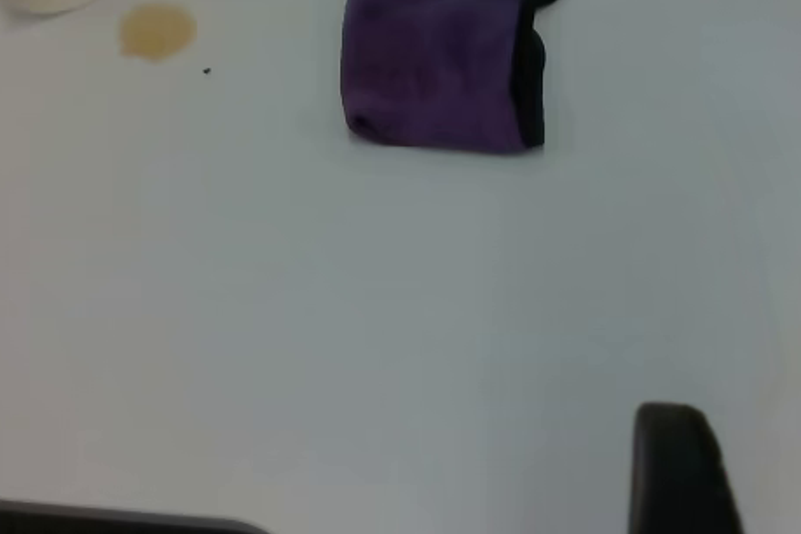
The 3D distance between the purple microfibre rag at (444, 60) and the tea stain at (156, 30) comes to 16.8 cm.
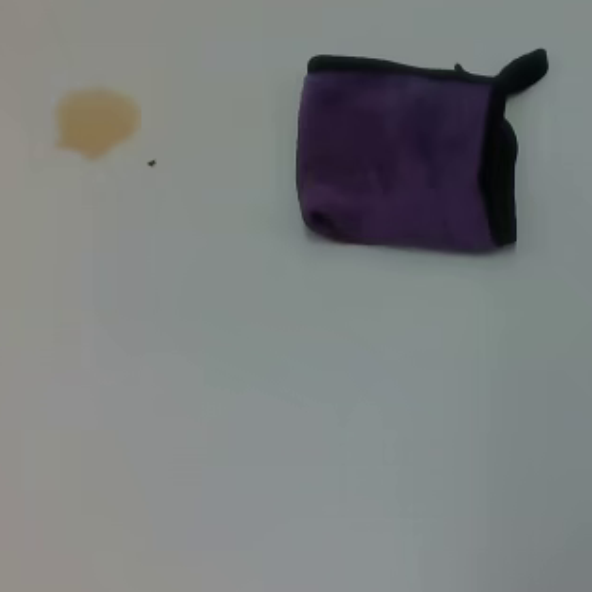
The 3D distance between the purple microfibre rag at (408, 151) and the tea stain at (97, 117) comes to 16.8 cm.
